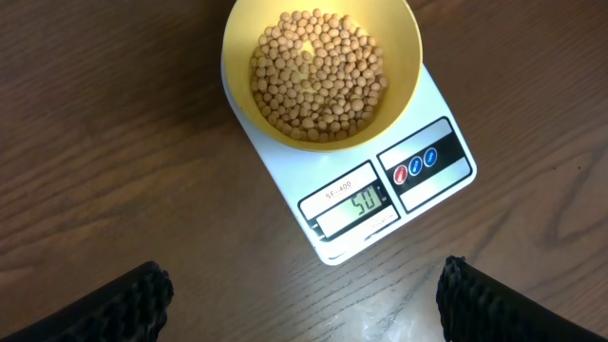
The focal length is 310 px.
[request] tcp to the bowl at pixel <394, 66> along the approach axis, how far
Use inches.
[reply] 6.0 inches.
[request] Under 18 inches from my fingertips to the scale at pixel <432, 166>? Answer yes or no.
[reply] Yes.
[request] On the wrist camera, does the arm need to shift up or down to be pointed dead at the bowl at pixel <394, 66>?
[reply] Up.
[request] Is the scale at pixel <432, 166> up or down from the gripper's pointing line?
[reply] Down.
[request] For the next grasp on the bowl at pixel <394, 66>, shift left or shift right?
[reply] Right.
